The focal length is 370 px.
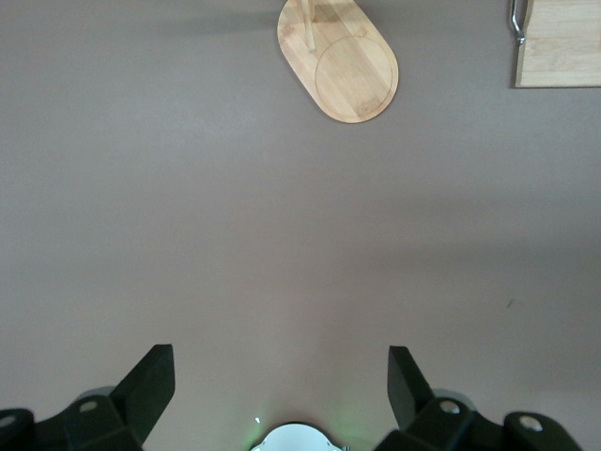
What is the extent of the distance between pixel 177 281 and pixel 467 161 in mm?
538

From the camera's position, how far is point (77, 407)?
0.335 feet

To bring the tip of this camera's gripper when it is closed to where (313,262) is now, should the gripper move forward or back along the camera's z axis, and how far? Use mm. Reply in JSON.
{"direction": "forward", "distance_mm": 473}

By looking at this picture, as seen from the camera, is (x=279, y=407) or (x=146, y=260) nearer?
(x=146, y=260)

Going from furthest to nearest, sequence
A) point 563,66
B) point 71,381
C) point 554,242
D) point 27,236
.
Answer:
point 71,381
point 27,236
point 554,242
point 563,66

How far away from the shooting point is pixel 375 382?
68.0cm

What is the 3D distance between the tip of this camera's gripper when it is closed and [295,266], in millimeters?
475

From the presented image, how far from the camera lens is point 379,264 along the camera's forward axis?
63.2 centimetres

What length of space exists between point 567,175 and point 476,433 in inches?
25.04

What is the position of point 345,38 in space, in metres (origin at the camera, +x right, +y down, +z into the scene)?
(0.063, -0.292, 0.551)

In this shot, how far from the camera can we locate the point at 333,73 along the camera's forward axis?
56.3cm

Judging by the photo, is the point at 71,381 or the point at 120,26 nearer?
the point at 120,26

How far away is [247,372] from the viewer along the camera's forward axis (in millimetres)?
688

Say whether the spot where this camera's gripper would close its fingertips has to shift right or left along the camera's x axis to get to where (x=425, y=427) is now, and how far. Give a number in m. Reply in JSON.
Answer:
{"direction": "right", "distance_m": 0.043}

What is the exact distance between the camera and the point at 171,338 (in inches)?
26.77

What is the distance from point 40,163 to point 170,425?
1.796ft

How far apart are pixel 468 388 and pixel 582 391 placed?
0.677 feet

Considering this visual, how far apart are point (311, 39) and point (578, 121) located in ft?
1.441

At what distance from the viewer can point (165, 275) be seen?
65.4cm

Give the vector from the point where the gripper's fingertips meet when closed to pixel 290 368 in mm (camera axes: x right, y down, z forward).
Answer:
(-14, 199, 517)

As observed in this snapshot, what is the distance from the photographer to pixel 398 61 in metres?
0.564

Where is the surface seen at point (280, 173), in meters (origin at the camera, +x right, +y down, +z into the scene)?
(-0.039, -0.094, 0.608)

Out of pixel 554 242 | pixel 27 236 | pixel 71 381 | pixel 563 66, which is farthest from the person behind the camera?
pixel 71 381

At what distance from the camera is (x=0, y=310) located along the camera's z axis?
68.3cm

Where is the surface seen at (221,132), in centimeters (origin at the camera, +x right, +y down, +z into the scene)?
(-13.6, -15.9, 59.9)

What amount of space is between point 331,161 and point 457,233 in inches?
9.68
